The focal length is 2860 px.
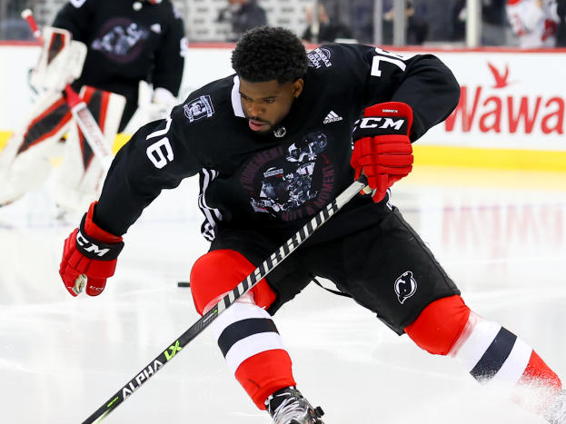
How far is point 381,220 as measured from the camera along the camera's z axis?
617 centimetres

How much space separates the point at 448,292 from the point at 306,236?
377 mm

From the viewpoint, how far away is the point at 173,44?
14.6 m

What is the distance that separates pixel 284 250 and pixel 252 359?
0.24 metres

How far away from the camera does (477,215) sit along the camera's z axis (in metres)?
14.7

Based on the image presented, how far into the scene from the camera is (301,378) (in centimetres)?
750

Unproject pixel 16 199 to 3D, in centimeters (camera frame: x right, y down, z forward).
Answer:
(-139, -7, 1491)

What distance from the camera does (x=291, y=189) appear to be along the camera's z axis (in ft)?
19.4

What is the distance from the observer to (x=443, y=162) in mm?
20467

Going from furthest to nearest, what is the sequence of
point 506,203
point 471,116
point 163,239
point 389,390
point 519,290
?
point 471,116
point 506,203
point 163,239
point 519,290
point 389,390

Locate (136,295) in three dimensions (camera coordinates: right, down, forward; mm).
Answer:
(-523, 299, 10197)

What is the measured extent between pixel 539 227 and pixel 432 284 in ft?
25.9

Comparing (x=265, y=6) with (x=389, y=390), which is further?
(x=265, y=6)

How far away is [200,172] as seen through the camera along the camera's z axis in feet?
20.3

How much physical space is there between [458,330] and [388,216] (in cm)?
36

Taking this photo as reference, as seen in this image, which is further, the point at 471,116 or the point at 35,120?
the point at 471,116

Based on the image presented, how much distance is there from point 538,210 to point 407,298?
9.35m

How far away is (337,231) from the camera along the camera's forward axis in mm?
6083

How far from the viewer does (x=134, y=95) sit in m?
14.7

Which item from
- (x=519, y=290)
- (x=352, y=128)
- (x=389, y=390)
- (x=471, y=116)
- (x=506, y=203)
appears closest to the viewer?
(x=352, y=128)

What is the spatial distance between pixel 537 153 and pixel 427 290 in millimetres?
13841

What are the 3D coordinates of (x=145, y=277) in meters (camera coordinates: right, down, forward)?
(-0.53, 0.25, 11.05)

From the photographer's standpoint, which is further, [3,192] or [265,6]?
[265,6]
